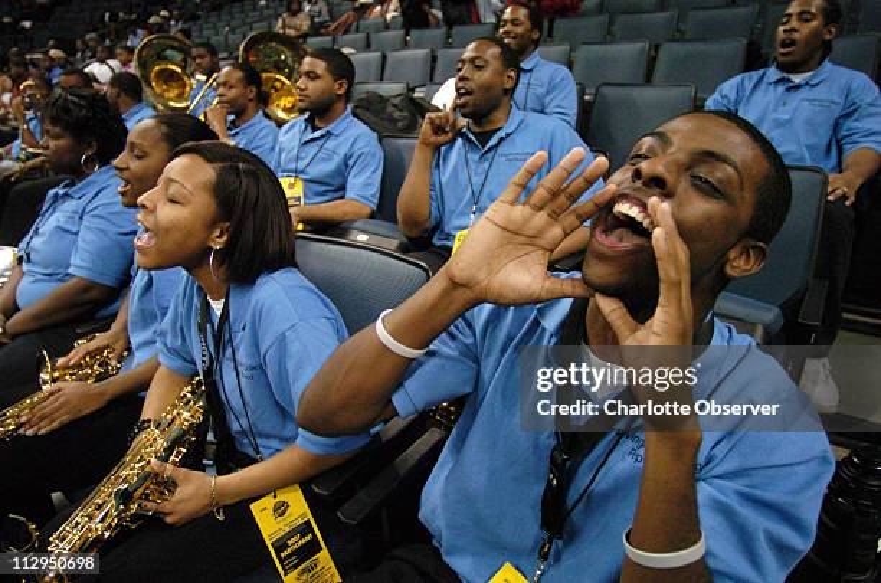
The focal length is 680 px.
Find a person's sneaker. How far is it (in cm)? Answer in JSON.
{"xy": [819, 385], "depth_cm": 157.8}
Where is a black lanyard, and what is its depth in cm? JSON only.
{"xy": [218, 383], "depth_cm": 115.9}
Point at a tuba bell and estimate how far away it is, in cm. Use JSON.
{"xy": [275, 69], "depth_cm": 335.2}
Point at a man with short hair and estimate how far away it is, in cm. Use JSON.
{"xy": [475, 150], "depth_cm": 192.1}
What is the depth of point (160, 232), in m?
1.119
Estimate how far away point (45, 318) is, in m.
1.621
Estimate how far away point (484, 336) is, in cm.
94.6
